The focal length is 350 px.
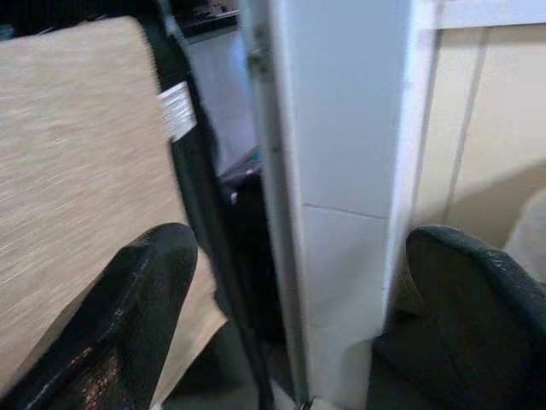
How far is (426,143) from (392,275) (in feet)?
0.764

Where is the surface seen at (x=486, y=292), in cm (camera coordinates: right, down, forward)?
(4.2, 1.8, 6.9)

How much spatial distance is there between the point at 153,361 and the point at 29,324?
17.6 centimetres

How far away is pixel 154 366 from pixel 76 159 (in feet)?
0.587

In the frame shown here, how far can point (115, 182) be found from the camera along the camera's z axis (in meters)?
0.237

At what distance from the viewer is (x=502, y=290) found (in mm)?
66

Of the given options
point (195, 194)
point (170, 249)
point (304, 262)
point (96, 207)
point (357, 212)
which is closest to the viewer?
point (170, 249)

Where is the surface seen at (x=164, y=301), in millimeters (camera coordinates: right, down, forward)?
(-25, 22, 78)

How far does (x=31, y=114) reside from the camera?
18.9cm

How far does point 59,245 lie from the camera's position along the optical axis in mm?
209

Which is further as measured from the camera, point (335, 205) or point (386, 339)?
point (386, 339)

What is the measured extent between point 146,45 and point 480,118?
500mm

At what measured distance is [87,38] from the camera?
0.689 feet

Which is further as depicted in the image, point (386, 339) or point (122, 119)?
point (386, 339)

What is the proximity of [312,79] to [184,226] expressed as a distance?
1.102 ft

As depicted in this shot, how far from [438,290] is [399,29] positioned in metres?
0.317

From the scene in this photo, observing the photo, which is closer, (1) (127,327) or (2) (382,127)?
(1) (127,327)

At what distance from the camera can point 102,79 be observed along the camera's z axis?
221 mm

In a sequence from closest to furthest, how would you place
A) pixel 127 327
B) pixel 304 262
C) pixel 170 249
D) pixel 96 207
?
pixel 127 327 < pixel 170 249 < pixel 96 207 < pixel 304 262

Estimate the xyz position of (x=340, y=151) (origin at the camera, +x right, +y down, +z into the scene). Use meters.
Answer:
(0.081, -0.066, 0.435)

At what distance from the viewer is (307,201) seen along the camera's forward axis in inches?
19.59

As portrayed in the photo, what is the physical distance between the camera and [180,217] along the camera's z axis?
304mm

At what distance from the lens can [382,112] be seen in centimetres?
38.4
